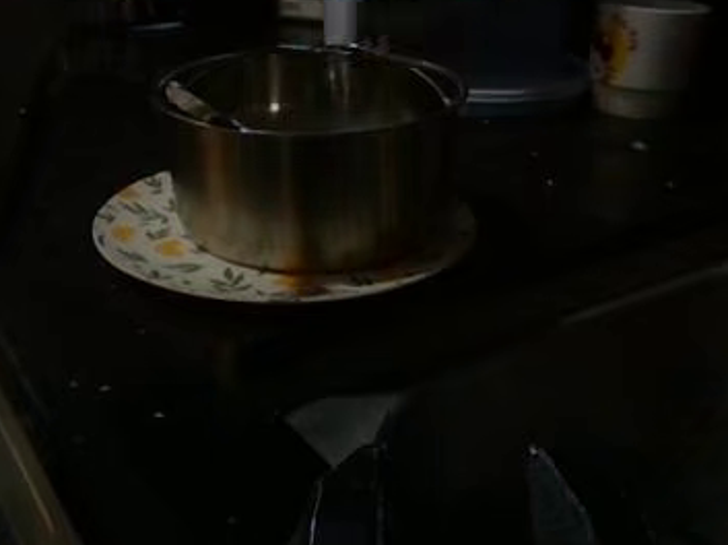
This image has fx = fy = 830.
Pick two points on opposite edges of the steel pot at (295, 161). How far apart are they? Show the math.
Physical size ~ 13.3 cm
Edge pixels: (170, 161), (450, 161)
Apparent size = 450 - 170 = 280 px
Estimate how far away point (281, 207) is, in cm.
37.1
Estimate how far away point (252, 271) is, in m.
0.393
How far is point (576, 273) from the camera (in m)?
0.451
